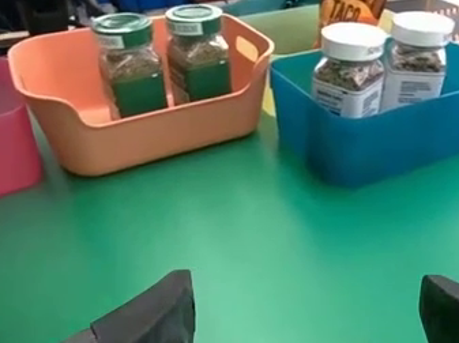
Is the green-lidded jar near (199, 64) small enough across to fit a 2 centimetres opening? Return a boolean.

False

Work out how long the green-lidded jar near (199, 64) is. Tell me briefly.

The physical length of the green-lidded jar near (199, 64) comes to roughly 7.3 centimetres.

Estimate how far from the lens the blue tray near (356, 151) is. Tell me briefly.

The estimated depth of the blue tray near (356, 151) from the camera is 32.4 centimetres.

